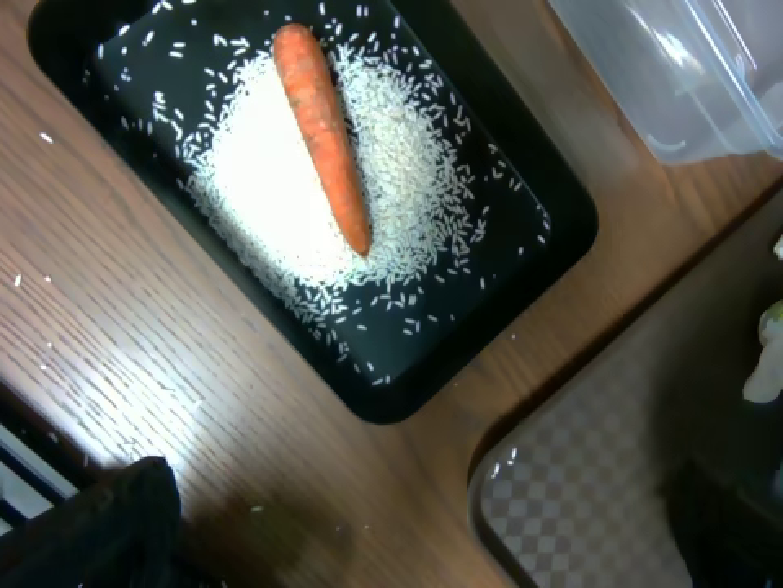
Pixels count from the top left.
| carrot position in the image | x=323, y=133 |
